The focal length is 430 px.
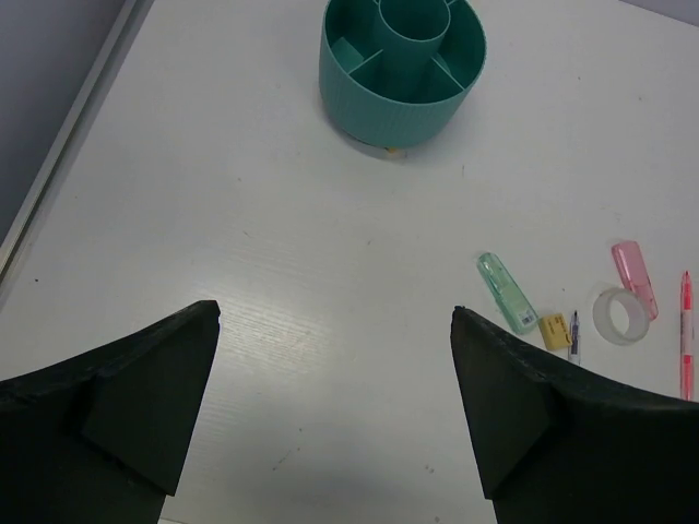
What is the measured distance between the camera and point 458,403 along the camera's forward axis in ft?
1.29

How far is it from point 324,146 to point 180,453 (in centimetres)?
36.6

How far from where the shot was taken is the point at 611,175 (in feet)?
1.58

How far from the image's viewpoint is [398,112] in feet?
1.21

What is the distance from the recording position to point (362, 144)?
446 mm

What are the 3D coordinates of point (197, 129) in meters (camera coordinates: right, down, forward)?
(-0.151, -0.136, 0.425)

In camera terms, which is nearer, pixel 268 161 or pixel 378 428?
pixel 378 428

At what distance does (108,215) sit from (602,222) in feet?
1.65

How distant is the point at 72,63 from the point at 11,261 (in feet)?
0.72

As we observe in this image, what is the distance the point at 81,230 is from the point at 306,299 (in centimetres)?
21.2

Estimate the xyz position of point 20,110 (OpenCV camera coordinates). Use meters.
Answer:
(-0.306, -0.144, 0.394)

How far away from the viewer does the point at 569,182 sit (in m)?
0.47

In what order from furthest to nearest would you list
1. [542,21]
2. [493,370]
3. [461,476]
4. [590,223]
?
[542,21]
[590,223]
[461,476]
[493,370]

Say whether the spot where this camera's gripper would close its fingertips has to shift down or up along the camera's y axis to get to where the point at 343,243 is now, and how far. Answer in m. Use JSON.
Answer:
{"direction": "up", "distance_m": 0.038}

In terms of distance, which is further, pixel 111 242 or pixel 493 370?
pixel 111 242

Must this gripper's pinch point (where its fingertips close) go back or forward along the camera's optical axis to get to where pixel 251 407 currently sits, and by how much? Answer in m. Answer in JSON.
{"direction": "forward", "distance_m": 0.218}

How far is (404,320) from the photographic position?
0.41 metres

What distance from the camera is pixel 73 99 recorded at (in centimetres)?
45.3

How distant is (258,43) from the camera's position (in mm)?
461

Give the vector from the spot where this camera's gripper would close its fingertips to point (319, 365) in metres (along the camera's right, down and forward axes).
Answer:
(-0.021, 0.072, 0.234)

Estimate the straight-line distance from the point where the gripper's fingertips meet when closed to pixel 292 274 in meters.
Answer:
0.26

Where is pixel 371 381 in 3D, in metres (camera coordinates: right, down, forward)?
(0.020, 0.104, 0.387)

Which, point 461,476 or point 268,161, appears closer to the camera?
point 461,476

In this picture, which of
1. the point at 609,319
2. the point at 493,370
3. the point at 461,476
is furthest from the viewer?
the point at 609,319

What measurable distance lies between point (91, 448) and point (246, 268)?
32.4cm

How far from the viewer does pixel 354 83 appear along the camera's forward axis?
1.166 ft

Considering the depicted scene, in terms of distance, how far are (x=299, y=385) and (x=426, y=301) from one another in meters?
0.14
